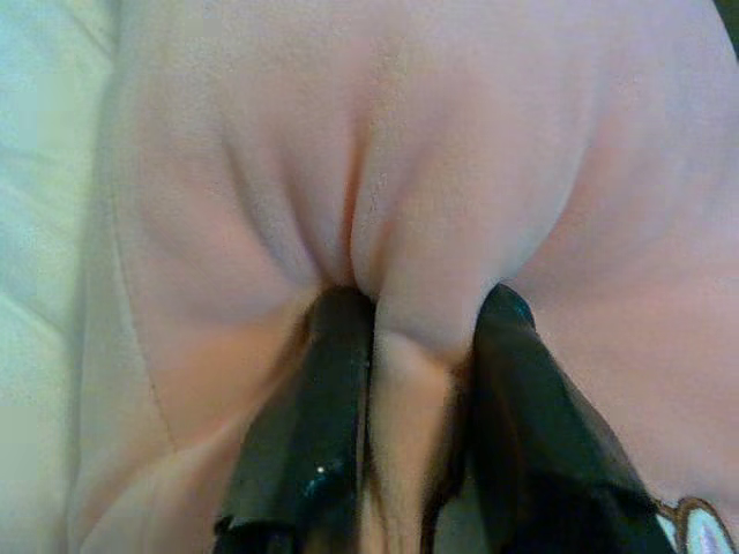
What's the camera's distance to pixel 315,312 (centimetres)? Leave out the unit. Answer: 8.6
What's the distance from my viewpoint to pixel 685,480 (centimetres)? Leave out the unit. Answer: 9.3
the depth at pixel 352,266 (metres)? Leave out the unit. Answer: 0.090
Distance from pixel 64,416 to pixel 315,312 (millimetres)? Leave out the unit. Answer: 61
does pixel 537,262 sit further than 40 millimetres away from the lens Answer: yep
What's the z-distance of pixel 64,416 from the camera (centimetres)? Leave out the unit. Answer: 9.9
